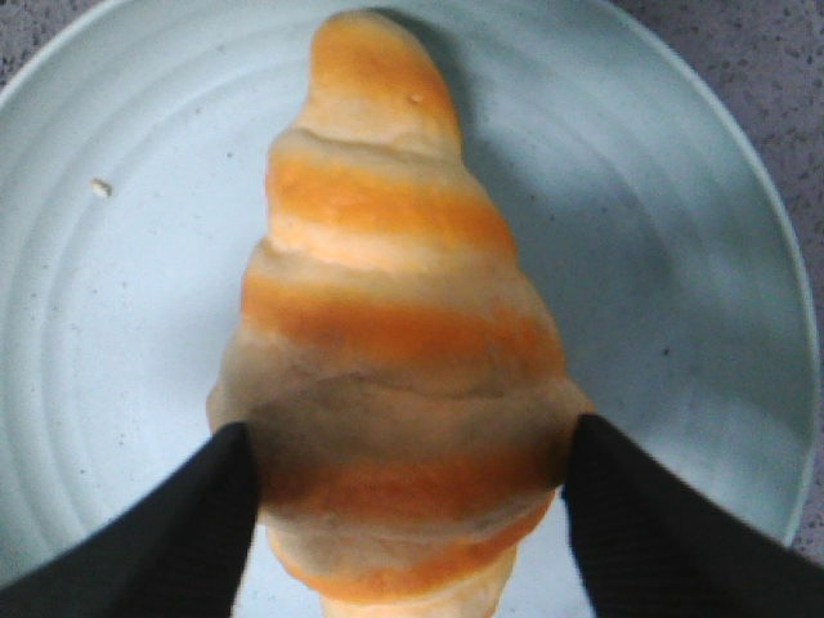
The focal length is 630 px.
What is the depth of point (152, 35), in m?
0.145
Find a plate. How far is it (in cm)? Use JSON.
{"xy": [639, 200], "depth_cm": 15.9}
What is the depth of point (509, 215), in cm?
16.4
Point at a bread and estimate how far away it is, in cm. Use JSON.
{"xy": [393, 372], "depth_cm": 11.2}
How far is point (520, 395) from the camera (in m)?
0.116
